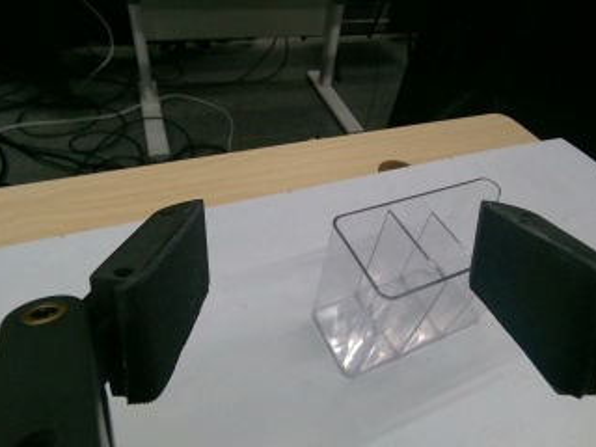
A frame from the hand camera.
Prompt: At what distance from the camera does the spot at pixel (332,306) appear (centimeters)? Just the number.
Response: 27.3

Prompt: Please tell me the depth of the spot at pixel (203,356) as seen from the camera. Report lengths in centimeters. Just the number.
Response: 27.5

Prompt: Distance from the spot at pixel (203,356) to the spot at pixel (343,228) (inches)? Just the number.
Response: 5.1

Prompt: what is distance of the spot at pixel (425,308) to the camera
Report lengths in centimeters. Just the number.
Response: 23.1

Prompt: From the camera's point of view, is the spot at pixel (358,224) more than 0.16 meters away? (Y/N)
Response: Y

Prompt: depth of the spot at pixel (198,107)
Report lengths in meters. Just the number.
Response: 1.581

